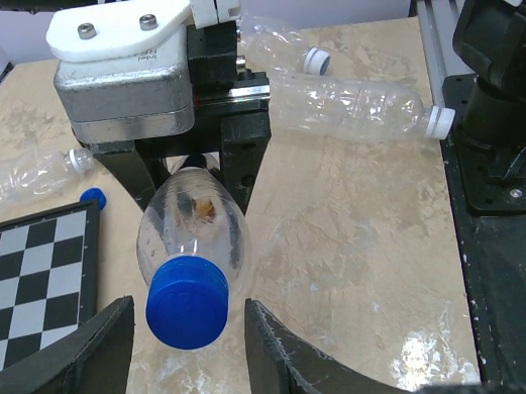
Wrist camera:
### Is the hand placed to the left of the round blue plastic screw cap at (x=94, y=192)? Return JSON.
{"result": false}

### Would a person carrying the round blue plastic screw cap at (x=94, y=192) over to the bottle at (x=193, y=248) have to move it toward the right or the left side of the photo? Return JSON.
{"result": "right"}

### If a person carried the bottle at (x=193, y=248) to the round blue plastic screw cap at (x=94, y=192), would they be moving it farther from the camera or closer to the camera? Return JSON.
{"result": "farther"}

